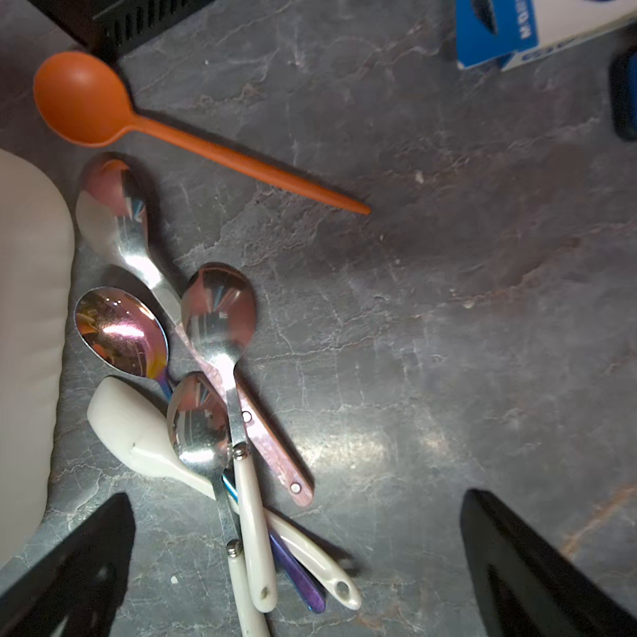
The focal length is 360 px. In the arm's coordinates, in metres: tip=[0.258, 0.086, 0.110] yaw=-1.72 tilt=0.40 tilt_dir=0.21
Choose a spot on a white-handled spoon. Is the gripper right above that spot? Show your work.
White-handled spoon: at (129, 423)
Spot straight below the gripper: (327, 393)
Gap right in the image ≈ -0.113 m
Gap up in the image ≈ -0.020 m
Image right, in the arm's axes = (cos(yaw), sin(yaw)) = (cos(-1.72), sin(-1.72)) = (-0.149, -0.989)
Image up, in the arm's axes = (-sin(yaw), cos(yaw)) = (0.989, -0.149)
Move = gap right × image right + gap up × image up = -0.113 × (-0.149, -0.989) + (-0.020) × (0.989, -0.149) = (-0.003, 0.115) m
Target = tip + move = (0.258, 0.086) + (-0.003, 0.115) = (0.255, 0.201) m
Length of the move = √((-0.003)² + 0.115²) = 0.115 m
Lined up (within 0.02 m)? 0.115 ≥ 0.02, so no
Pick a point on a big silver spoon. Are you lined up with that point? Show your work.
Big silver spoon: at (217, 303)
Spot straight below the gripper: (327, 393)
Gap right in the image ≈ -0.058 m
Gap up in the image ≈ 0.046 m
Image right, in the arm's axes = (cos(yaw), sin(yaw)) = (cos(-1.72), sin(-1.72)) = (-0.149, -0.989)
Image up, in the arm's axes = (-sin(yaw), cos(yaw)) = (0.989, -0.149)
Move = gap right × image right + gap up × image up = -0.058 × (-0.149, -0.989) + 0.046 × (0.989, -0.149) = (0.054, 0.051) m
Target = tip + move = (0.258, 0.086) + (0.054, 0.051) = (0.312, 0.137) m
Length of the move = √(0.054² + 0.051²) = 0.074 m
Lined up (within 0.02 m)? 0.074 ≥ 0.02, so no
